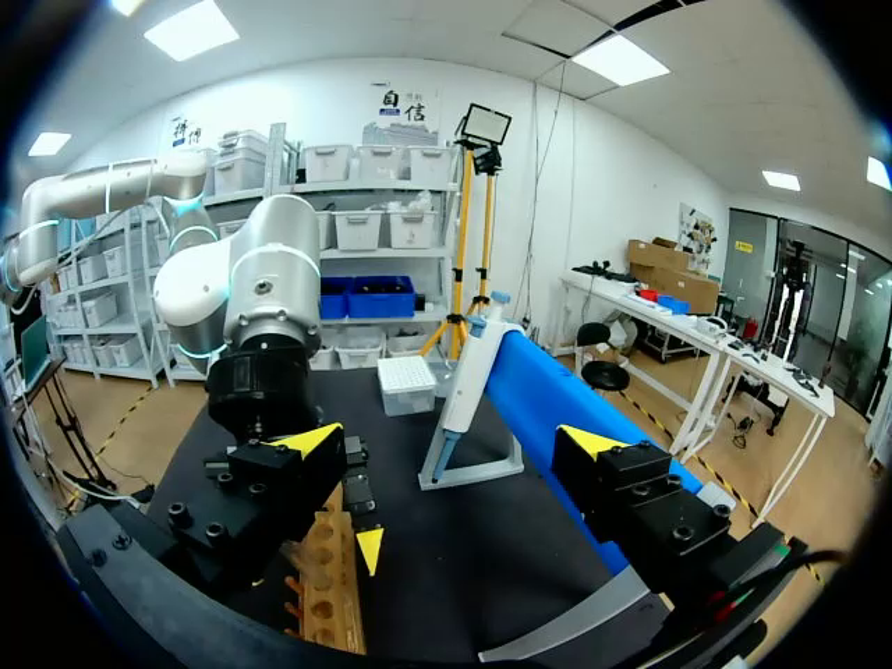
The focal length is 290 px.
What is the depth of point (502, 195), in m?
2.297
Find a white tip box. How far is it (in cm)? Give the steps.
Location: (403, 382)
Endpoints: (380, 389), (435, 381)
Size in the image = sqrt((435 - 380)^2 + (389 - 381)^2) = 56 px
Actual size ≈ 10.8 cm
Distance from the camera = focal length * actual size / size in the image = 290 * 10.8 / 56 = 55.9 cm
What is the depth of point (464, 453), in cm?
46.6
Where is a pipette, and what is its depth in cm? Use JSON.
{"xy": [466, 382], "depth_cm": 27.1}
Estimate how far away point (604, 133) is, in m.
2.315
